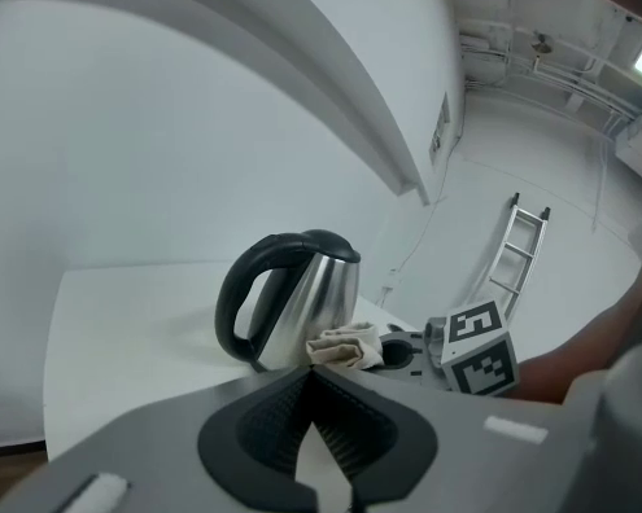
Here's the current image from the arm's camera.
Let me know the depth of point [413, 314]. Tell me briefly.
The camera is separated from point [413, 314] by 192.2 cm.
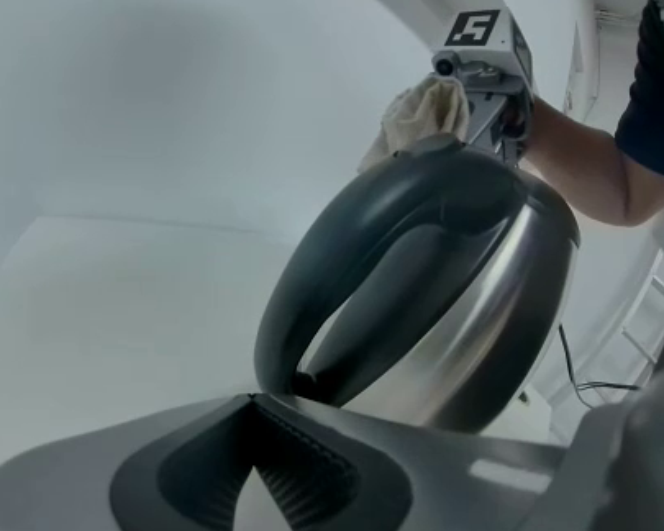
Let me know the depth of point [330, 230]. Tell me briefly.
The camera is separated from point [330, 230] by 9.9 cm.
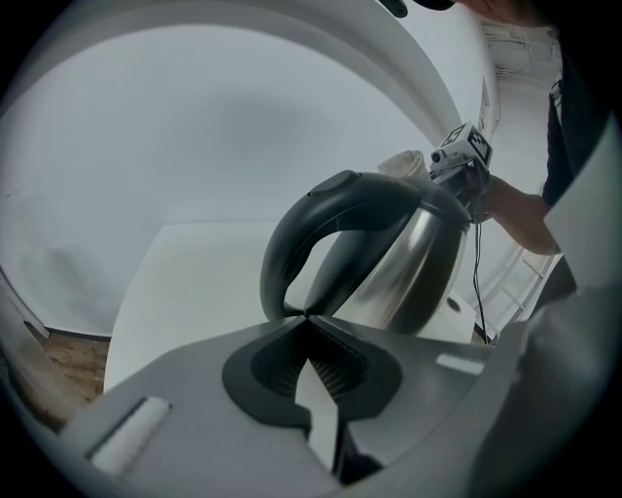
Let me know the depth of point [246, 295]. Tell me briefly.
The camera is separated from point [246, 295] by 22.7 cm.
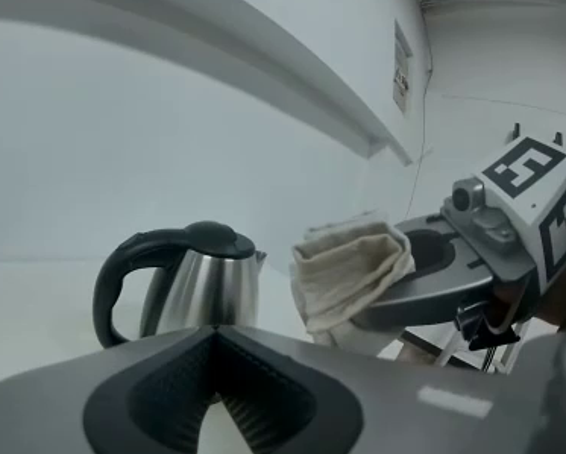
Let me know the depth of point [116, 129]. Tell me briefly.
The camera is separated from point [116, 129] by 40.3 cm.
